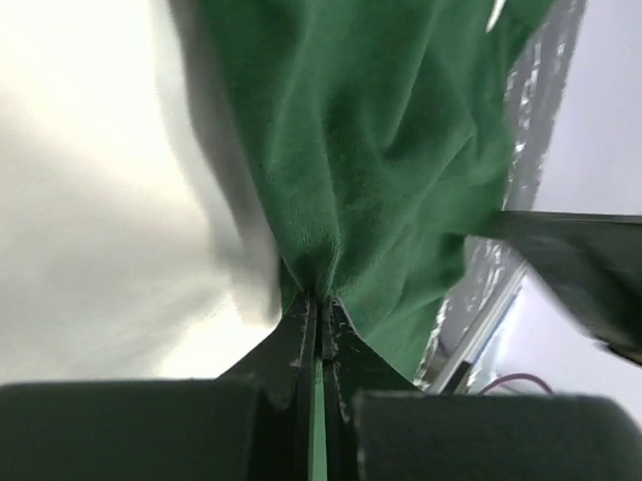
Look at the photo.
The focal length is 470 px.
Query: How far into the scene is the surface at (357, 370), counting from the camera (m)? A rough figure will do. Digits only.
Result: 0.09
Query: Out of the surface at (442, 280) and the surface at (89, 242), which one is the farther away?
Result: surface at (442, 280)
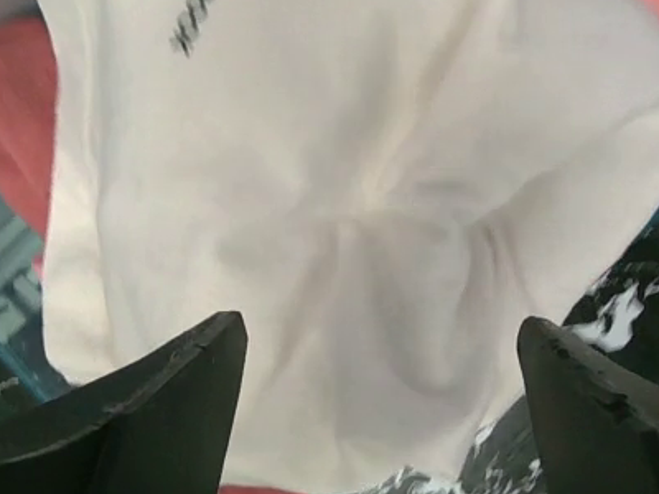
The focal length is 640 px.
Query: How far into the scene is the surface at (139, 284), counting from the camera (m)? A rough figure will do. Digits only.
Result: 0.20
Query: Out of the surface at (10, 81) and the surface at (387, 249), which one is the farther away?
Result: surface at (10, 81)
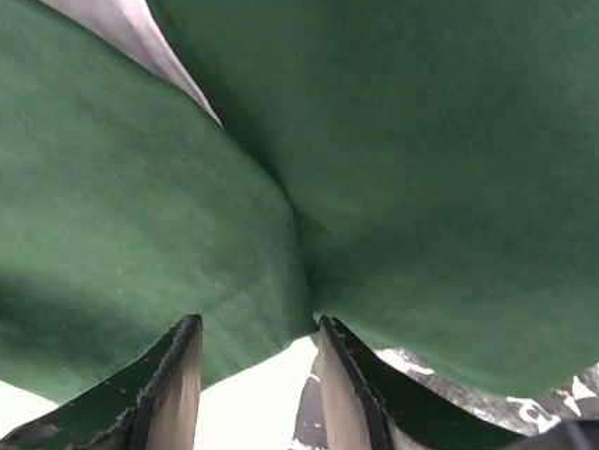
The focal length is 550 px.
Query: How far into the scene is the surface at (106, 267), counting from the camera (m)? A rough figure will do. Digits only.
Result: 0.19
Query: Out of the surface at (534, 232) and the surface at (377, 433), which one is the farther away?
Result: surface at (534, 232)
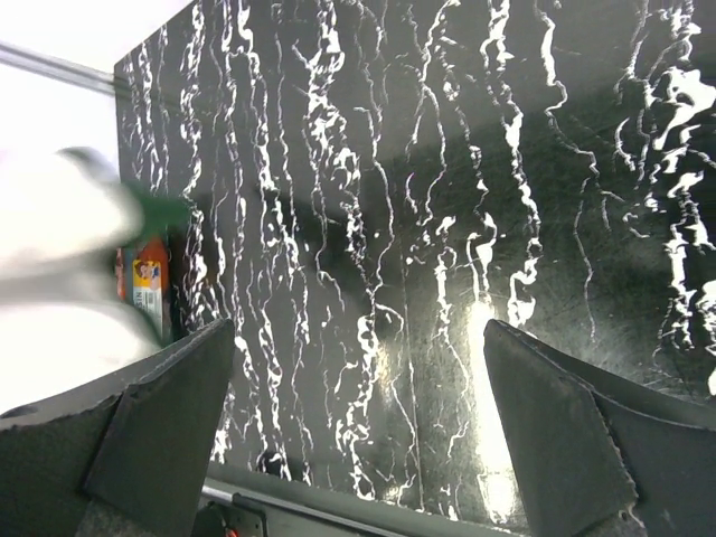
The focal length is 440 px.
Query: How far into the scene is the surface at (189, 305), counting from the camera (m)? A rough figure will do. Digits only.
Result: 0.68
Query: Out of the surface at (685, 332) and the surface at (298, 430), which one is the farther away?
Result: surface at (298, 430)
